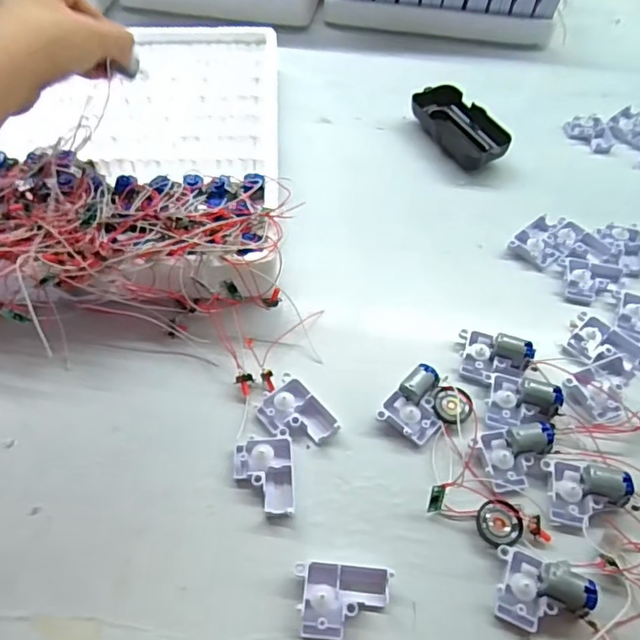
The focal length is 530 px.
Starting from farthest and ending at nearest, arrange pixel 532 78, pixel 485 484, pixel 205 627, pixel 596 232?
pixel 532 78 → pixel 596 232 → pixel 485 484 → pixel 205 627

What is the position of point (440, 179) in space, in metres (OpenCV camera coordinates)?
(0.113, -0.132, 0.499)

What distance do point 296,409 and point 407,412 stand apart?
72 mm

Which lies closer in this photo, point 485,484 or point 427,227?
point 485,484

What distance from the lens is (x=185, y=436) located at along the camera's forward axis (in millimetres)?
341

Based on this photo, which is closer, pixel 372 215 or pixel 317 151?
pixel 372 215

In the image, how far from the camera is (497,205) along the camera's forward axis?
479 millimetres

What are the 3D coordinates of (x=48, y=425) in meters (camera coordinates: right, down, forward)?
(-0.177, 0.069, 0.345)

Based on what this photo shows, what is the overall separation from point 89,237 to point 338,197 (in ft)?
0.703

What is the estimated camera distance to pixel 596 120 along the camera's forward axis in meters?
0.549

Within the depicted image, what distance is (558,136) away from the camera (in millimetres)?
545

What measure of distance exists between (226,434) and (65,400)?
0.372 ft

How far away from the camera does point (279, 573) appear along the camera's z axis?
0.971 ft

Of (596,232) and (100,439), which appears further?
(596,232)

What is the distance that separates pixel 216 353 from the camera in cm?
37.7

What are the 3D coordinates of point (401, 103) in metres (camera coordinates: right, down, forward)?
(0.087, -0.232, 0.567)

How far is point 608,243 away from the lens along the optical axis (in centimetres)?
44.7

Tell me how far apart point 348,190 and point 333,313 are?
137 mm

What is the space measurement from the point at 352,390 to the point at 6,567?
0.226m

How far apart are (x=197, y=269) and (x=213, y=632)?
221 mm

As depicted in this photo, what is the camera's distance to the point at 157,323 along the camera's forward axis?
37.9 cm

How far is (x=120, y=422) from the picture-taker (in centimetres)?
34.5

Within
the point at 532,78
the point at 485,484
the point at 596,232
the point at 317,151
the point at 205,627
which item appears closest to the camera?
the point at 205,627
